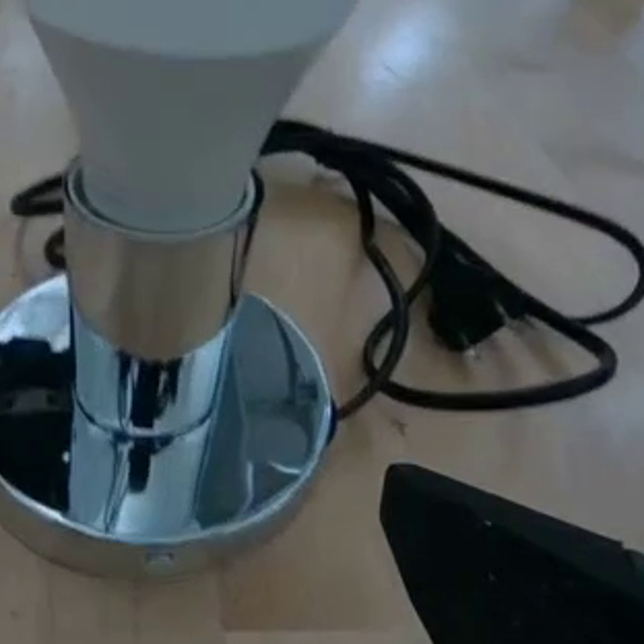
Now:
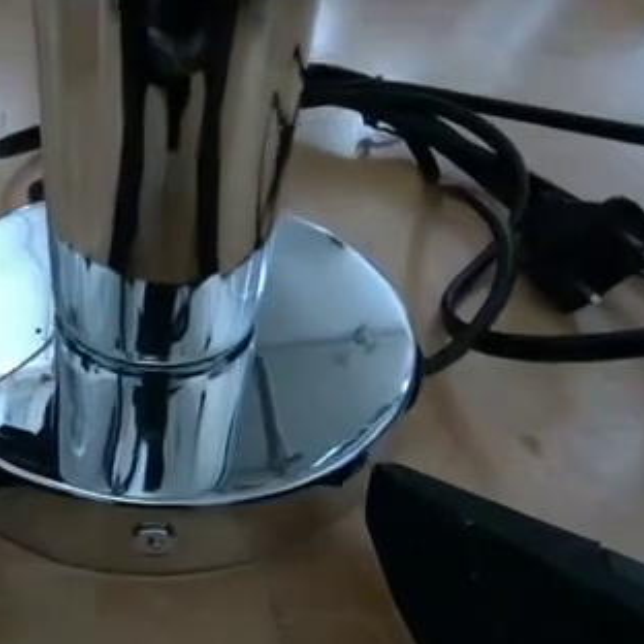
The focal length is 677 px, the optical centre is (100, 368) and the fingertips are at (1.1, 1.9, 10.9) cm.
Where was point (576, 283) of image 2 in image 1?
[461, 335]
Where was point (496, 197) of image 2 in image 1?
[416, 240]
